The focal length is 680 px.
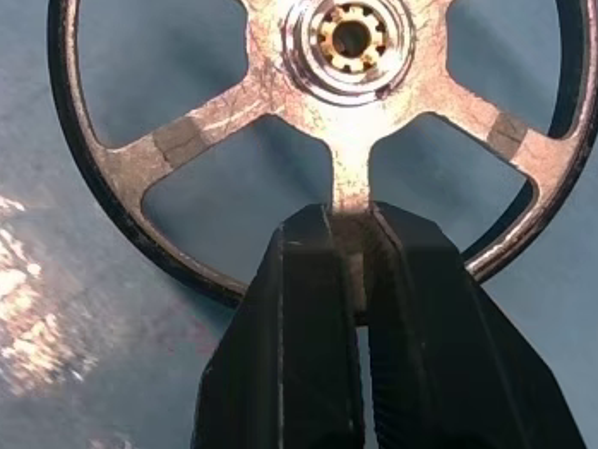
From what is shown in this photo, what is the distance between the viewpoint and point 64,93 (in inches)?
3.53

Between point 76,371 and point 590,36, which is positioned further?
point 76,371

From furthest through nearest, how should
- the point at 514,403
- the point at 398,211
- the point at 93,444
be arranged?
the point at 93,444
the point at 398,211
the point at 514,403

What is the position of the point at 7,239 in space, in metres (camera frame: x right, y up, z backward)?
(-0.055, -0.003, -0.126)

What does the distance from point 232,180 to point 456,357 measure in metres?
0.077

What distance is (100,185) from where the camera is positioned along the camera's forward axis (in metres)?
0.092

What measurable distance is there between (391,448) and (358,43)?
5.1 cm

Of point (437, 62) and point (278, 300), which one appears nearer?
point (278, 300)

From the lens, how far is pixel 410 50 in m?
0.093

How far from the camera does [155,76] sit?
0.140 meters

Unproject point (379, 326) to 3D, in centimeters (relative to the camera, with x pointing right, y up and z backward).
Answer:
(1.0, -1.2, -8.4)

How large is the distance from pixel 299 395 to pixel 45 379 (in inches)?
2.91

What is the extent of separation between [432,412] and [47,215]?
0.296 ft

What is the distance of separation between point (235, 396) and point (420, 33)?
0.055 meters

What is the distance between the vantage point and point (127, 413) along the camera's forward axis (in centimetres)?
12.4

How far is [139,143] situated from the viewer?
0.093m

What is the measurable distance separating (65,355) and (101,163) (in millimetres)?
48

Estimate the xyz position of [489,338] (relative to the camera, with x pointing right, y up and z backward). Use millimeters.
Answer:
(20, -12, -73)

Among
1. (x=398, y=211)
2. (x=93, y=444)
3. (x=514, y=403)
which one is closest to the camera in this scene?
(x=514, y=403)

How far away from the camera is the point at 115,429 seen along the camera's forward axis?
0.123 meters

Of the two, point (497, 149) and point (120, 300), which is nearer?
point (497, 149)

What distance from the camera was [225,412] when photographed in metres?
0.067

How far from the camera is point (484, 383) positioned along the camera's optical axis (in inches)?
2.67
